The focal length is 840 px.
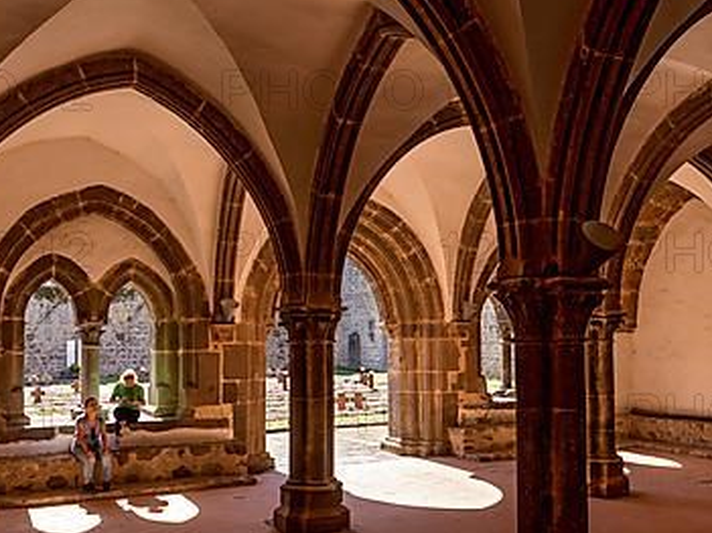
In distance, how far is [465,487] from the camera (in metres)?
9.71

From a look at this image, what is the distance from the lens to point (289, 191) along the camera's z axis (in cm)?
750

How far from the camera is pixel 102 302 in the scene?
13.9 metres

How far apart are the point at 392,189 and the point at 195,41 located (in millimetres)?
5607

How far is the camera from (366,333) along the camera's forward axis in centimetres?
2760

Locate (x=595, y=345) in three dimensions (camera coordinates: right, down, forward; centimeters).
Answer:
(292, 96, 997)

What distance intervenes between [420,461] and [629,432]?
4.23 m

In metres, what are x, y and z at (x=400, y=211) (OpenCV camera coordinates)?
(0.68, -0.82, 12.65)

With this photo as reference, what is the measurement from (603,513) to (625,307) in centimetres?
665

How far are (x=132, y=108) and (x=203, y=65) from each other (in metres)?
2.45

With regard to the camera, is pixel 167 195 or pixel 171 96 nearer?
pixel 171 96

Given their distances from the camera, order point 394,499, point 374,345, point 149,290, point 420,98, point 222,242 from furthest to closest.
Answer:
point 374,345, point 149,290, point 222,242, point 394,499, point 420,98

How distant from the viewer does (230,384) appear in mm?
11827

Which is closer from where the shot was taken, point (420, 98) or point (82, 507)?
point (420, 98)

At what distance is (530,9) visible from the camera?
439 cm

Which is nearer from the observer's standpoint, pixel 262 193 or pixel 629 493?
pixel 262 193

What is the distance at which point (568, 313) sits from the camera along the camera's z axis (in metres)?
4.26

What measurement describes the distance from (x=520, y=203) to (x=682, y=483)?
22.4 feet

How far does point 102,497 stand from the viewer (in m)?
9.45

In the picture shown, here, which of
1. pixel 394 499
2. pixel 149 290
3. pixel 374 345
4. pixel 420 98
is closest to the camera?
pixel 420 98

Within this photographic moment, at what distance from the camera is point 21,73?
7.35 metres

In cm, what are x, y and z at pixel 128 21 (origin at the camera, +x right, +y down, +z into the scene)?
(-178, -193, 686)

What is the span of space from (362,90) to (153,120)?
368 centimetres
